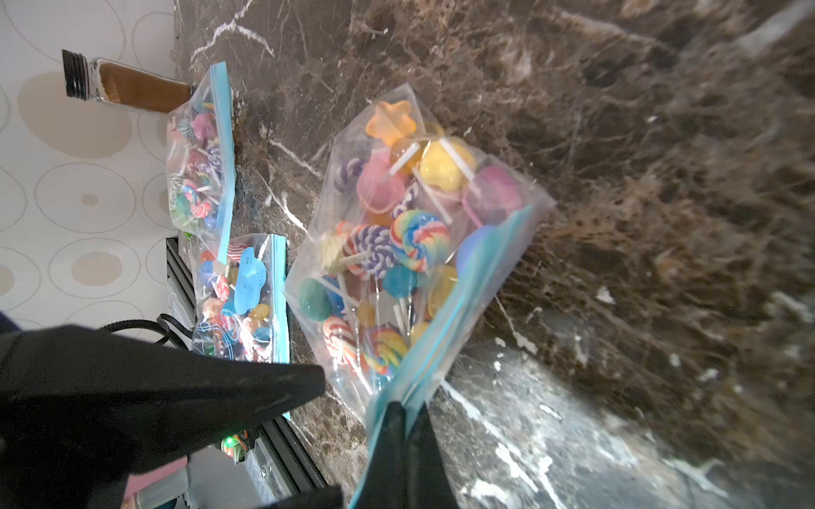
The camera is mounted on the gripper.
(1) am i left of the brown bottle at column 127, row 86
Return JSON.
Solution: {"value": false}
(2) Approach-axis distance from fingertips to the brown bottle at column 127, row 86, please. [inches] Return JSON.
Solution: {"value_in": 11.5}
